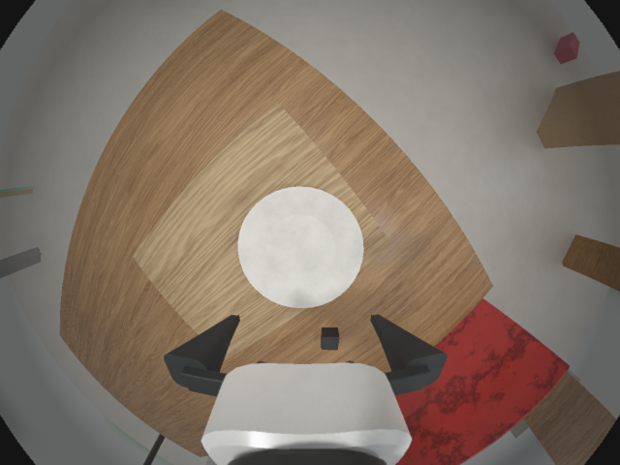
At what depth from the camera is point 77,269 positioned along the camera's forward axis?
35.1cm

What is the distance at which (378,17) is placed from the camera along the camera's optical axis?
2.458 ft

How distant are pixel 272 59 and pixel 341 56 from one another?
31.18 inches

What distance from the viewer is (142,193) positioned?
0.317 m

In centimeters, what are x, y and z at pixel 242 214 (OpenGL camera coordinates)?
(-10.1, 2.7, -32.3)

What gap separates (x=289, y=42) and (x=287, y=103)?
881 millimetres

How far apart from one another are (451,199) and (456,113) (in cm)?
44.8

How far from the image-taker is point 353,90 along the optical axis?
2.777 feet

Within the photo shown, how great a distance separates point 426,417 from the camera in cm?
36.0

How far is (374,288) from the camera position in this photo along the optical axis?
0.345 meters

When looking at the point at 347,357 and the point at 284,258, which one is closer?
the point at 284,258

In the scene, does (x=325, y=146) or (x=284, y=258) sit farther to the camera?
(x=284, y=258)

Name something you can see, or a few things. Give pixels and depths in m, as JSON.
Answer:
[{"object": "block", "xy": [329, 338], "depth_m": 0.332}, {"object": "plate", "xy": [300, 247], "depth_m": 0.328}]

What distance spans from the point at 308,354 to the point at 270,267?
184mm

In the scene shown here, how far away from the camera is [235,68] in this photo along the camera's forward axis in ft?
0.912

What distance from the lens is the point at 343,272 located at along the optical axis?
0.327 m

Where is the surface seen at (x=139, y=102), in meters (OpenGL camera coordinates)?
(-0.322, 0.246, -0.283)

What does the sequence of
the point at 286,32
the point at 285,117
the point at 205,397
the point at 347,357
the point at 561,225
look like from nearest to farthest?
the point at 285,117 → the point at 347,357 → the point at 205,397 → the point at 286,32 → the point at 561,225
